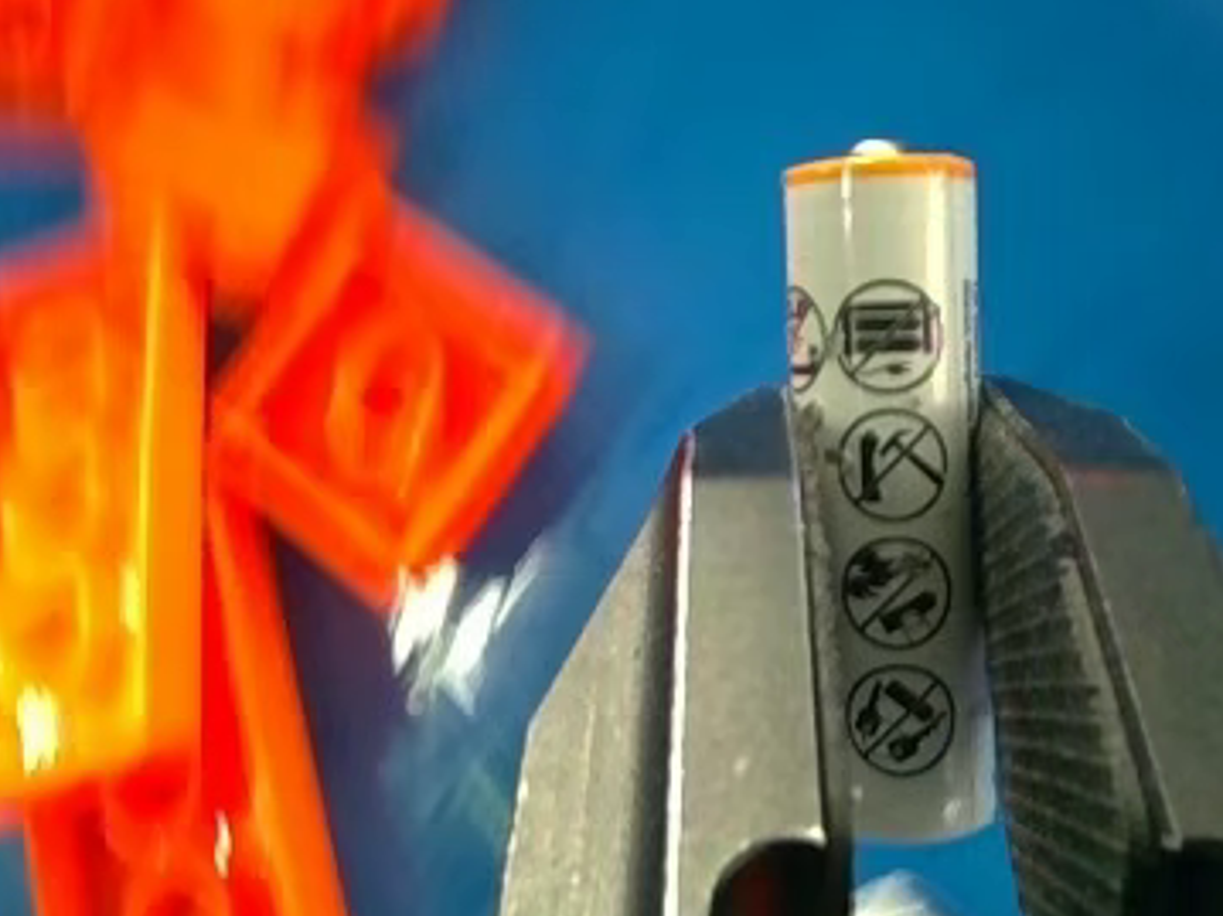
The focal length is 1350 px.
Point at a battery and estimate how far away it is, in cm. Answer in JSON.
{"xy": [884, 216], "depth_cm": 9.7}
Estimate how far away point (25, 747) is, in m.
0.138
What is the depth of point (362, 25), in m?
0.179
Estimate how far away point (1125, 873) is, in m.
0.061
